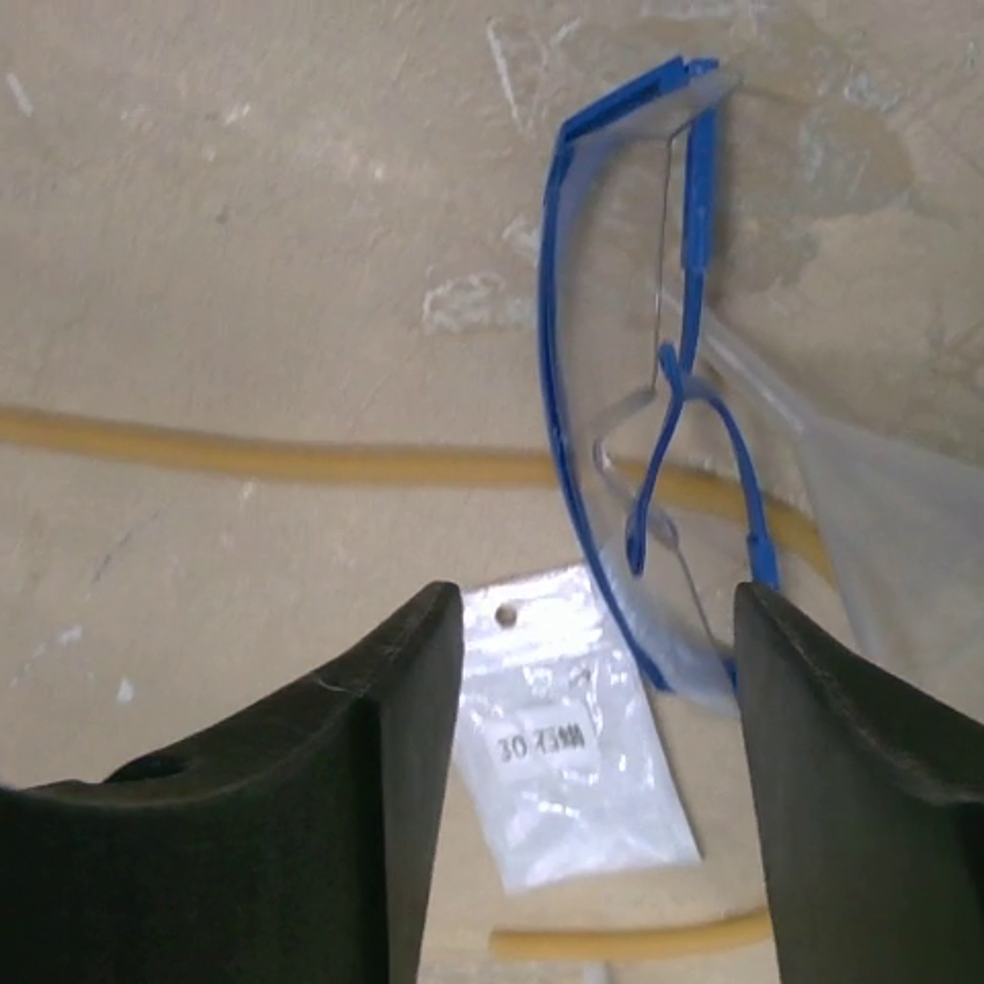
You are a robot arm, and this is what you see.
Operator: Scanning the photo from top to bottom, which of the tan rubber tube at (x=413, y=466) or the small packet at (x=556, y=749) would you reach last?
Robot: The small packet.
Operator: From the camera's view, which side of the gripper, right or left, is the same side the tan rubber tube is on?
Robot: Left.
Operator: Turn the image a quarter turn anticlockwise: which of the tan rubber tube or the small packet at (x=556, y=749) is then nearer the left-hand edge?
Robot: The tan rubber tube.
